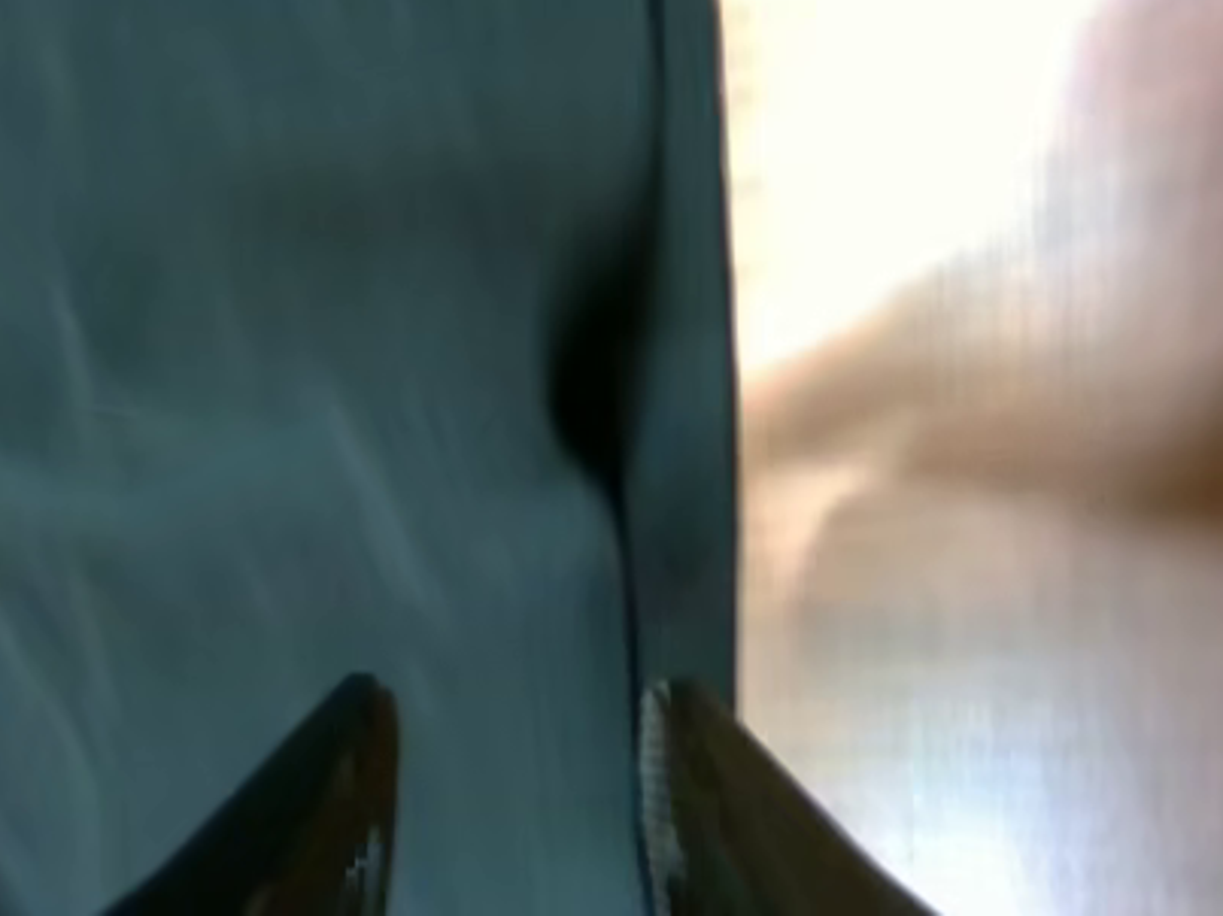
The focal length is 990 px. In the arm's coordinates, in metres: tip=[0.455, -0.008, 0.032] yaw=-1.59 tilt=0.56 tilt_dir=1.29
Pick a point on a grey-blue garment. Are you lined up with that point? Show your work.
Grey-blue garment: at (144, 383)
Where the gripper would land: (671, 564)
Error right in the picture ≈ -0.099 m
Error up in the picture ≈ 0.007 m
Picture right, in the arm's axes = (cos(yaw), sin(yaw)) = (cos(-1.59), sin(-1.59)) = (-0.019, -1.000)
Picture up, in the arm's axes = (-sin(yaw), cos(yaw)) = (1.000, -0.019)
Move = error right × picture right + error up × picture up = -0.099 × (-0.019, -1.000) + 0.007 × (1.000, -0.019) = (0.009, 0.099) m
New position = tip + move = (0.455, -0.008) + (0.009, 0.099) = (0.464, 0.091) m
Distance to move = √(0.009² + 0.099²) = 0.099 m
Lined up (within 0.02 m)? 0.099 ≥ 0.02, so no
